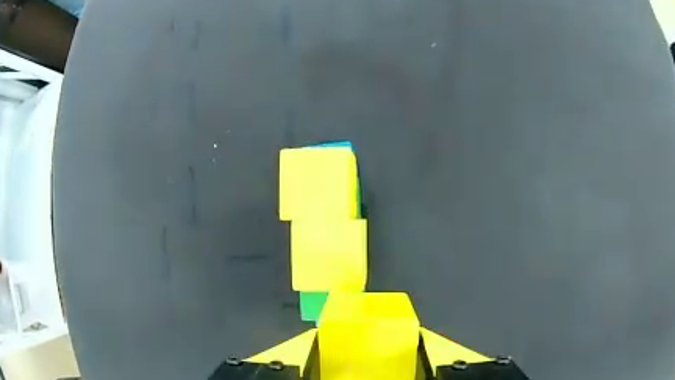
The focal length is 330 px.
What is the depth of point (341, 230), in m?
0.135
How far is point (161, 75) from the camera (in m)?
0.235
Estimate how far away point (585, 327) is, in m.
0.213
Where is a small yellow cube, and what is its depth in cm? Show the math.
Pixel: (328, 249)
Edges: (291, 255), (366, 255)
Span in pixels = 366 - 291 = 75 px
Actual span ≈ 3.2 cm
Distance from the camera = focal length · actual span / span in pixels = 330 · 3.2 / 75 = 14.1 cm
